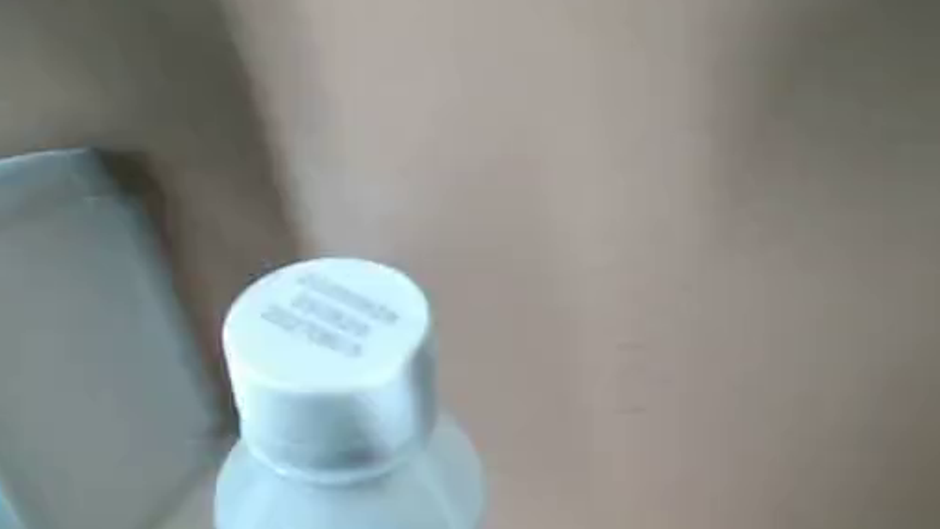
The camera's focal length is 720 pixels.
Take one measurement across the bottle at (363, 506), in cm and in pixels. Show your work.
Real span ≈ 4.3 cm
Edges: (215, 506), (483, 506)
Span in the image = 483 - 215 = 268 px
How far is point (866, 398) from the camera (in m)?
0.238
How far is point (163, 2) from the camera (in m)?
0.249
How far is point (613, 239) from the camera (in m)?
0.239
